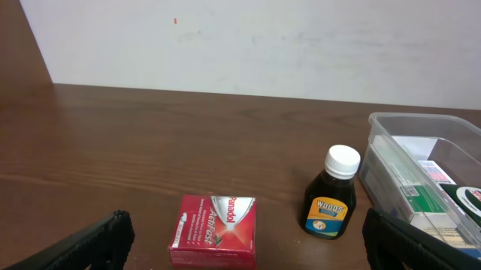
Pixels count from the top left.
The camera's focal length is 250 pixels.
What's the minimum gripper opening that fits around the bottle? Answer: 0.048 meters.
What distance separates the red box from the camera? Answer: 0.248 meters.
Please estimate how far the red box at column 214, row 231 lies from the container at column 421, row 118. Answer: 0.315 meters.
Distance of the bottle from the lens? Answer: 0.244 meters.
